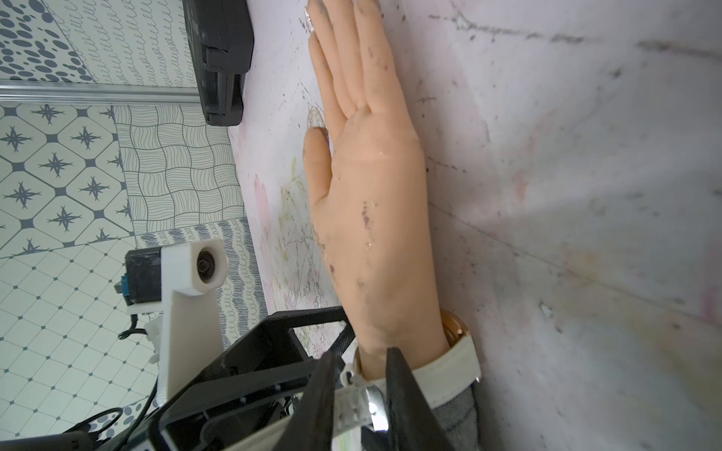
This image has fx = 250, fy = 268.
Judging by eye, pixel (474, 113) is 96 mm from the camera.
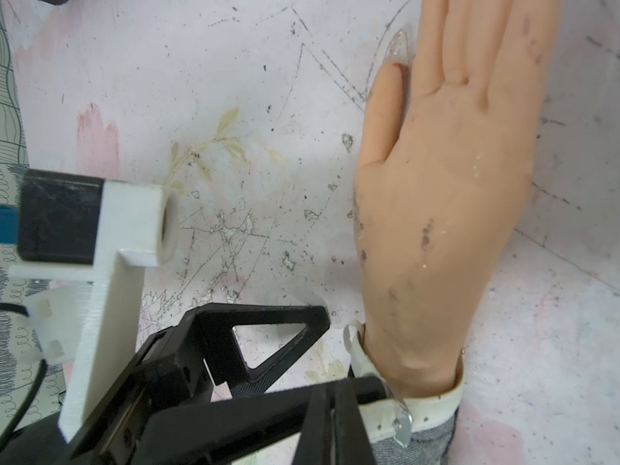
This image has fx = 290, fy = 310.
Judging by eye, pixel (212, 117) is 238 mm from the camera.
